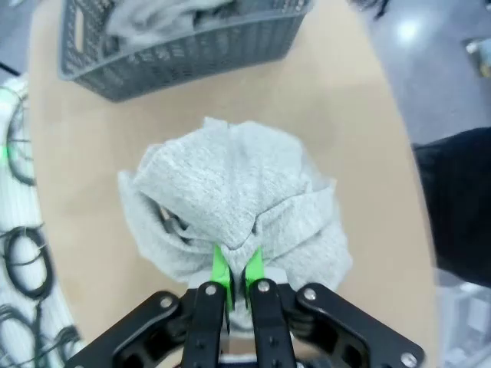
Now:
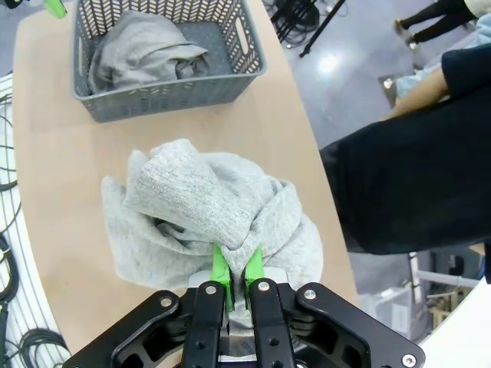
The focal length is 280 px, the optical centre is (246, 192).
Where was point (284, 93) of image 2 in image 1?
[352, 46]
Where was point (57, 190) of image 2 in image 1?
[72, 186]
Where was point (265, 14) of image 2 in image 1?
out of view
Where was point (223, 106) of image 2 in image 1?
[269, 66]
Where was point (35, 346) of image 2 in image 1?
[71, 343]
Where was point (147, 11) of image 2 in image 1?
out of view
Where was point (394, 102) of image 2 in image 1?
[479, 69]
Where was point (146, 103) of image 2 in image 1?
[161, 73]
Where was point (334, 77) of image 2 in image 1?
[414, 41]
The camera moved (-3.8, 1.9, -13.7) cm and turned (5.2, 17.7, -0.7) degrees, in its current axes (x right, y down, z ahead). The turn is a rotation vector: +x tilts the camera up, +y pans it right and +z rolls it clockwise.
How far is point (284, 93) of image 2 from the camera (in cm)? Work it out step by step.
Same point in image 1: (352, 46)
Lens distortion: too large to triangulate
Depth by eye ≈ 56.8 cm
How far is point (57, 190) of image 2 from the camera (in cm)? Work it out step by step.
Same point in image 1: (72, 186)
Lens distortion: too large to triangulate
Depth by eye ≈ 41.1 cm
